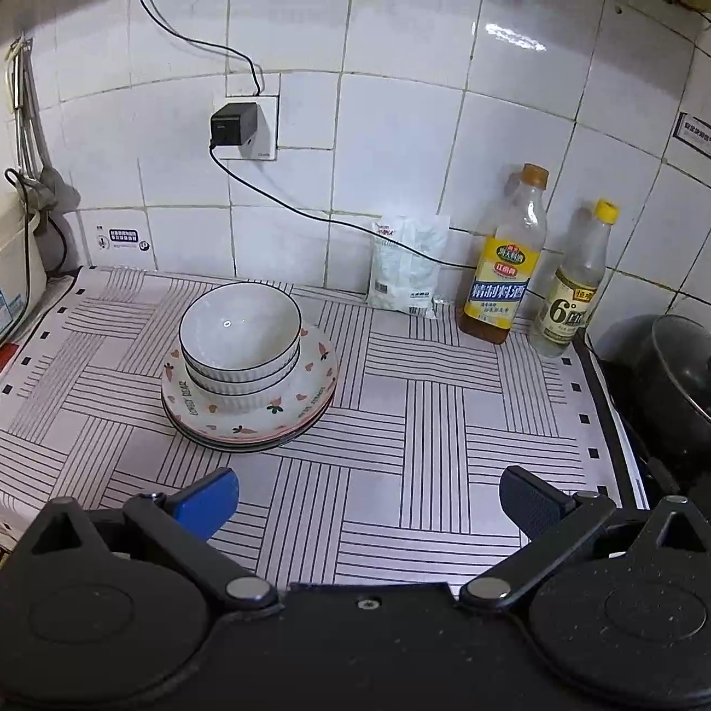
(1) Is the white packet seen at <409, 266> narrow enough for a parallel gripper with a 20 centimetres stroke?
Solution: yes
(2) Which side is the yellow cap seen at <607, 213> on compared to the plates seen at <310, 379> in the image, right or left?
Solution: right
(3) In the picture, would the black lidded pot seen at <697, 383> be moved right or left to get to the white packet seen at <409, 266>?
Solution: left
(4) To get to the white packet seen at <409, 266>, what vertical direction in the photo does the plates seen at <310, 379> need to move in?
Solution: up
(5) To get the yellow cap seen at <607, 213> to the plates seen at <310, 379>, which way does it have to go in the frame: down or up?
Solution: down
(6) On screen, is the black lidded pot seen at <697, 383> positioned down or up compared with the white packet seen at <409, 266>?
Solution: down
